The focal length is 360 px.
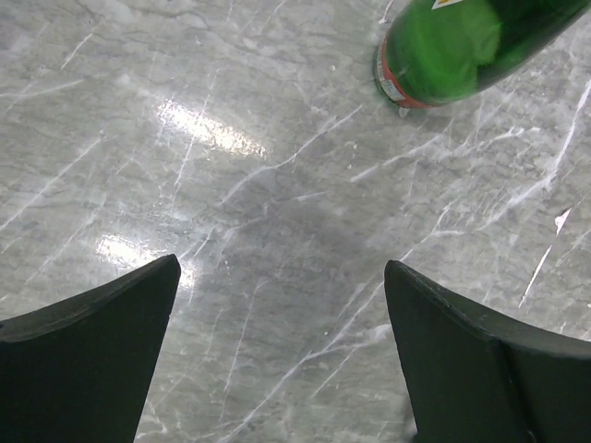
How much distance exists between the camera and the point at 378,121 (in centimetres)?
27.9

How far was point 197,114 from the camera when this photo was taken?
25.9 cm

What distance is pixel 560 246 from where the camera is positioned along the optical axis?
320mm

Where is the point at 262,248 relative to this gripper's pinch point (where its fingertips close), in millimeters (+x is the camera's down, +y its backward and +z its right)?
(2, -131, -19)

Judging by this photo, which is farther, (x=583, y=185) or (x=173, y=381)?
(x=583, y=185)

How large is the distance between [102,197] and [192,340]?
127 millimetres

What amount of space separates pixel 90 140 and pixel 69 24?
3.01 inches

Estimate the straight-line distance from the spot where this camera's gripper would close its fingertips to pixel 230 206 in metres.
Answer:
0.133

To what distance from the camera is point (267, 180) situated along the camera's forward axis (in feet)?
0.896

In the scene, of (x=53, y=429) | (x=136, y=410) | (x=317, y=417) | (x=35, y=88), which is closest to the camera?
(x=53, y=429)

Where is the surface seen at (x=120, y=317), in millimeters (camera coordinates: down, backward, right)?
(27, -101, -49)

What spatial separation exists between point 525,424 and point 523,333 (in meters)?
0.019

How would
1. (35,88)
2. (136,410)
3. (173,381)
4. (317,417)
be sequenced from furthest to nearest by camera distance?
(317,417) > (173,381) > (35,88) > (136,410)

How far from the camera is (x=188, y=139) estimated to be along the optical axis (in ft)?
0.856

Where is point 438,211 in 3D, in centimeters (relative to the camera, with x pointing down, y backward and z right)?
(-1.0, -29.8, 11.9)

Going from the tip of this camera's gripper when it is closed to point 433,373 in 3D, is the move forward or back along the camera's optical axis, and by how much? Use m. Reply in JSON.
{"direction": "back", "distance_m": 0.053}

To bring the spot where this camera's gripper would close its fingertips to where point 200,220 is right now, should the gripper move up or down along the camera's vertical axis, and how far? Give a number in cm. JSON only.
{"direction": "up", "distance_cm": 2.0}

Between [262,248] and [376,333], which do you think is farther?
[376,333]

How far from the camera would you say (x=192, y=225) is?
27.0 centimetres

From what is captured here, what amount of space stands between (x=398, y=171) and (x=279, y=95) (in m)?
0.110

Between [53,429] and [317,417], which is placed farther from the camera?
[317,417]

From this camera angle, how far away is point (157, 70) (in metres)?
0.251

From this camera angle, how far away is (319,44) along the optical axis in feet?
0.867

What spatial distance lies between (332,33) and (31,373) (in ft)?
0.888

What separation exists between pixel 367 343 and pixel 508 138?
0.207m

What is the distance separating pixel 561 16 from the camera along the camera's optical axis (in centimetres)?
15.4

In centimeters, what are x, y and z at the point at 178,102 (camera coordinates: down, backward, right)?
(-8.6, -25.6, -8.2)
